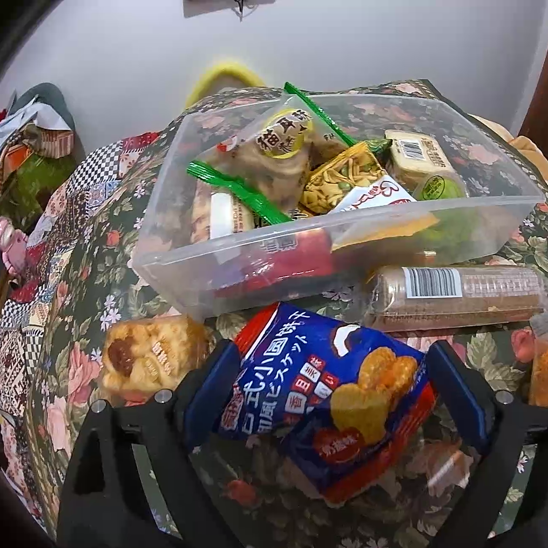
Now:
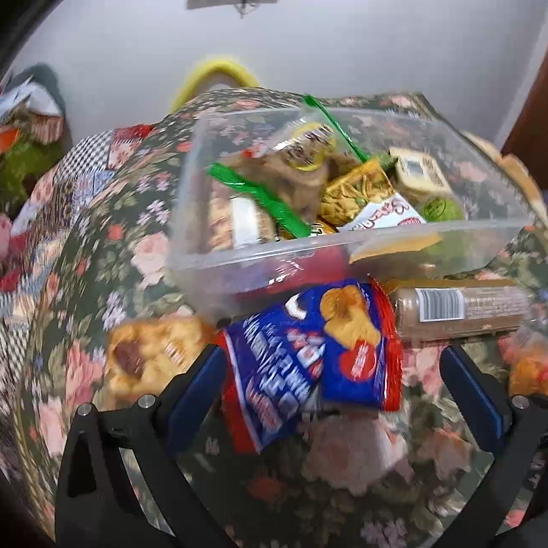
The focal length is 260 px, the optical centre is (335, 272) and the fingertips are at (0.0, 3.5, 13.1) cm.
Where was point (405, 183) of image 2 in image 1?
[402, 165]
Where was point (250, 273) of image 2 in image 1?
[227, 269]
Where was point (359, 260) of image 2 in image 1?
[342, 248]
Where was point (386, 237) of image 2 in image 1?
[369, 220]
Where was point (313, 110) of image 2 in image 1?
[290, 97]
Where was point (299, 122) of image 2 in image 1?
[276, 110]
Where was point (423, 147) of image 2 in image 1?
[428, 131]
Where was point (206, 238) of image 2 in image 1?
[188, 237]
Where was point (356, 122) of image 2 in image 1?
[356, 111]
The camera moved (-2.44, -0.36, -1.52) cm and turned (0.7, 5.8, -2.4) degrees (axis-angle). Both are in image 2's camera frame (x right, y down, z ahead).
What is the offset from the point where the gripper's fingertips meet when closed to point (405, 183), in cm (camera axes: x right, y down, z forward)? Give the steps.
In image 1: (402, 165)
Lens distortion: small
Corrected for the turn = (402, 165) rotated by (-0.7, -5.8, 2.4) degrees = (379, 173)
Disparity in x = 379 - 405 = -26 px
Pixels from centre = 379 - 335 = 44 px
Depth = (focal length × move right - pixels from centre × move ahead) / disparity = (260 × (-2.44) - 44 × (-1.52)) / (-26) = (-634.4 - (-66.88)) / (-26) = -567.52 / (-26) = 21.8 cm
Right of the camera ≈ 6.3 cm
Down from the camera ≈ -8.1 cm
From the fingertips = (right, down, depth) - fingertips = (6.3, -8.1, 21.8) - (0.0, 3.5, 13.1) = (6.3, -11.6, 8.7) cm
Would closing now pinch that exact spot? no
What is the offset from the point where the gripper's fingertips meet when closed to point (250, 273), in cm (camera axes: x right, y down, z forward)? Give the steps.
In image 1: (227, 269)
Lens distortion: too large to triangulate
Estimated depth ≈ 11.8 cm
Right of the camera ≈ -4.0 cm
Down from the camera ≈ 0.1 cm
From the fingertips = (right, down, depth) - fingertips = (-4.0, 0.1, 11.8) - (0.0, 3.5, 13.1) = (-4.0, -3.4, -1.3) cm
Would closing now pinch that exact spot? no
